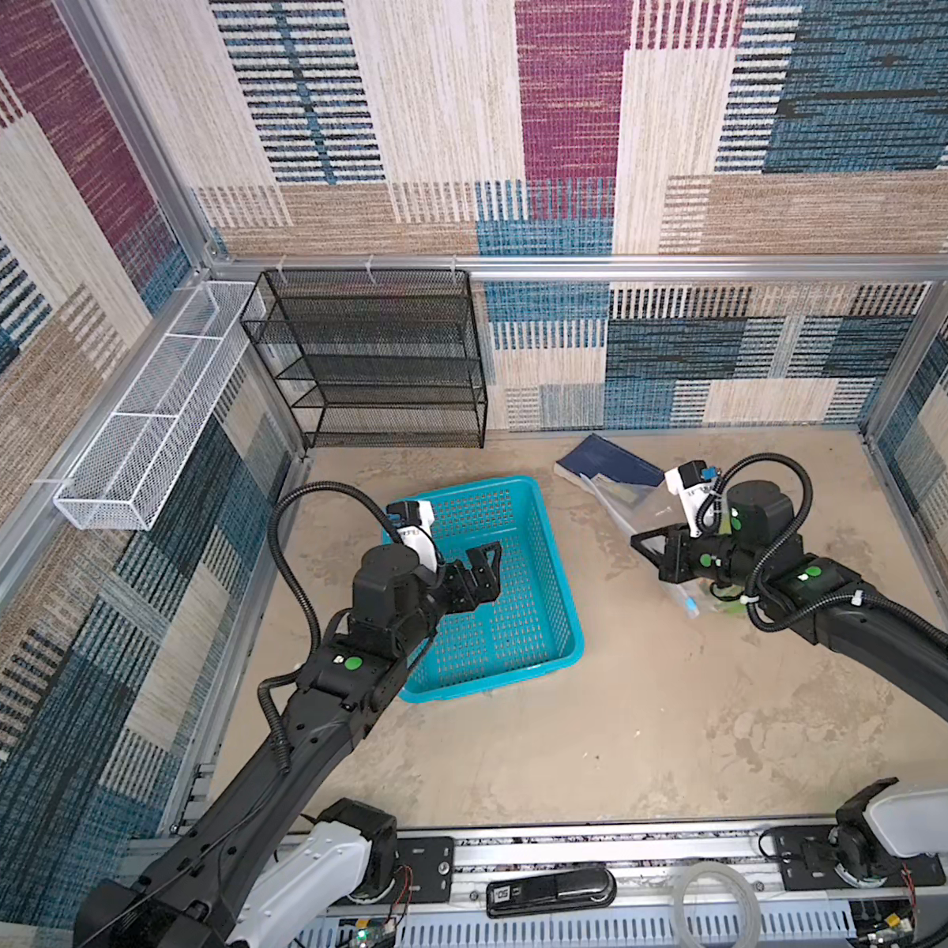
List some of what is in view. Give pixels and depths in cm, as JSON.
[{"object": "black wire shelf rack", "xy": [361, 359], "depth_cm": 112.0}, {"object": "clear tubing ring", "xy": [694, 867], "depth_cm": 71.7}]
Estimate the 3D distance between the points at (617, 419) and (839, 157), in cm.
58.4
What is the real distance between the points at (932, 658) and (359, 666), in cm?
50.6
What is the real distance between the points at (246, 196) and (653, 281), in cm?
63.6
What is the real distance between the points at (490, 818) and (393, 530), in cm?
42.0
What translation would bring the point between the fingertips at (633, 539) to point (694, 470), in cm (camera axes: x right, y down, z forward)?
6.5, -9.1, -8.0
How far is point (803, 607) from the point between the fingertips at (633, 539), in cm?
26.3
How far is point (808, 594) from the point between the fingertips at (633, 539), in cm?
26.6
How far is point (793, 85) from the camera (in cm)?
77.7
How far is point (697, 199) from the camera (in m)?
0.894
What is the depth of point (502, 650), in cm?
94.1
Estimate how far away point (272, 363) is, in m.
1.111
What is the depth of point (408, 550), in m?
0.620
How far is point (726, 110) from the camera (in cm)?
79.9
